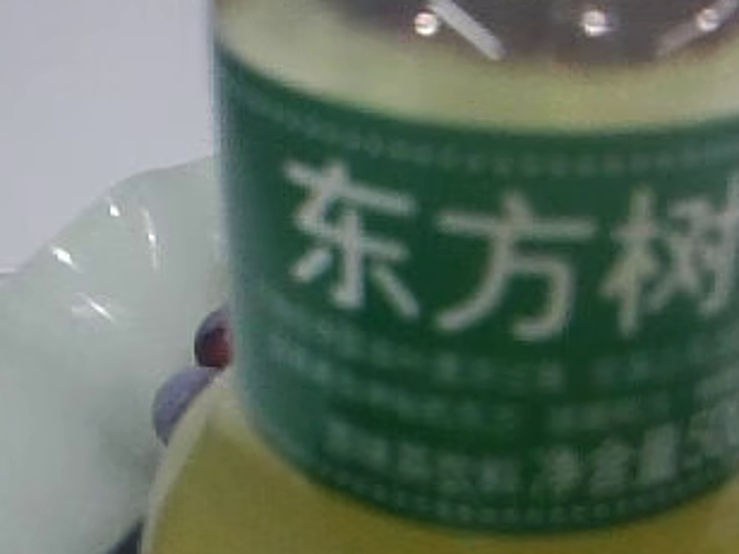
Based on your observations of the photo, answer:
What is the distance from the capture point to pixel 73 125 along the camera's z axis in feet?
1.534

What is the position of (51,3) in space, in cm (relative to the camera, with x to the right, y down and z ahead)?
(-15.1, -13.1, 58.1)

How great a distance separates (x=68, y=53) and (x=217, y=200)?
0.253 m

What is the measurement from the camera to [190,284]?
0.964ft

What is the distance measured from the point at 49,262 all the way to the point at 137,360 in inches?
1.18

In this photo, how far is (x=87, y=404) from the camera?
0.869 ft

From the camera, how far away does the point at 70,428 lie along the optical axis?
0.846ft

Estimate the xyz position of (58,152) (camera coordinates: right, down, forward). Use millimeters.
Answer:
(-115, -46, 451)

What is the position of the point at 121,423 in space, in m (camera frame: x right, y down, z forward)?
(-0.055, 0.032, 0.269)

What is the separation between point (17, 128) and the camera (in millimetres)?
468

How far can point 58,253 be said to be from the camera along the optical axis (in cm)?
28.1

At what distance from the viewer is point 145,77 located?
0.503 m

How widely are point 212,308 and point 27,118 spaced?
0.215 metres

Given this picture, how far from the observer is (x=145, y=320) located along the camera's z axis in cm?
28.4

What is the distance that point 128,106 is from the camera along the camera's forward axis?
1.572ft
